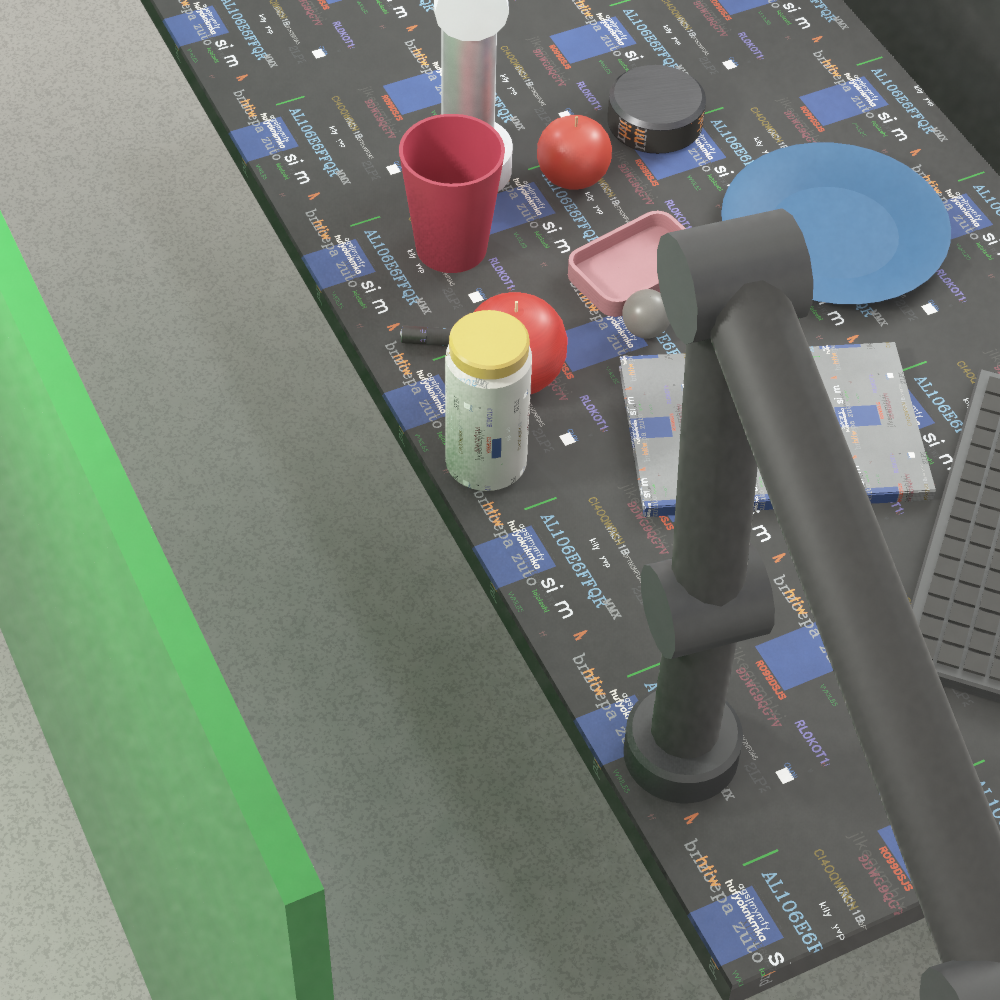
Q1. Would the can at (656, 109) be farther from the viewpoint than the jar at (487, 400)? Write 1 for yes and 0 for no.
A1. 1

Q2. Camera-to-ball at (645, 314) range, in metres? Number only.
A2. 1.71

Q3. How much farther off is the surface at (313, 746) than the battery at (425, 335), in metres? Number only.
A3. 0.66

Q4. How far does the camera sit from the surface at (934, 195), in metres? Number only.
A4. 1.82

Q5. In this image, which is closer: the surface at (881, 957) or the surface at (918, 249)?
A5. surface at (918, 249)

